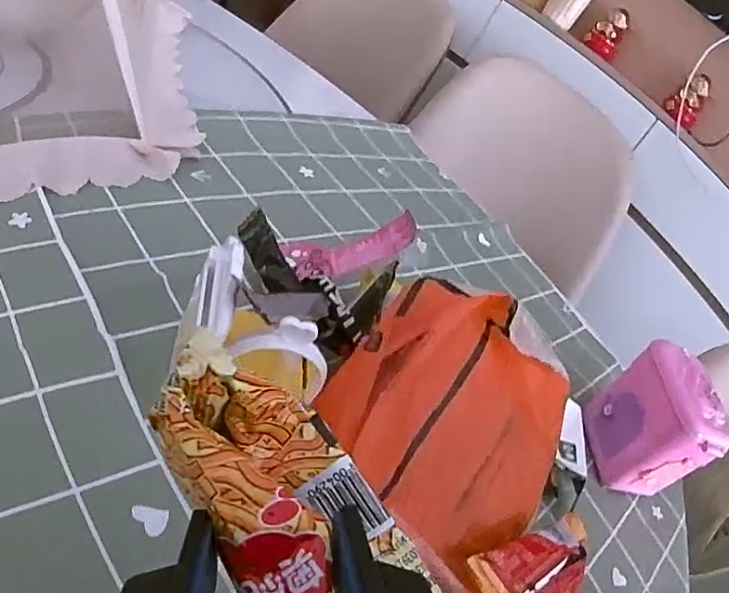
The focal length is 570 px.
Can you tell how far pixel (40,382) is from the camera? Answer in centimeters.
21.8 cm.

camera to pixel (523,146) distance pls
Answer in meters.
0.979 m.

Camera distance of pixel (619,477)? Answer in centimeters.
36.1 cm.

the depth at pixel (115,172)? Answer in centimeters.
34.3 cm.

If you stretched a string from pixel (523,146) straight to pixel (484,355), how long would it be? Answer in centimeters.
80.2 cm.

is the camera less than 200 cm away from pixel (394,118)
Yes.

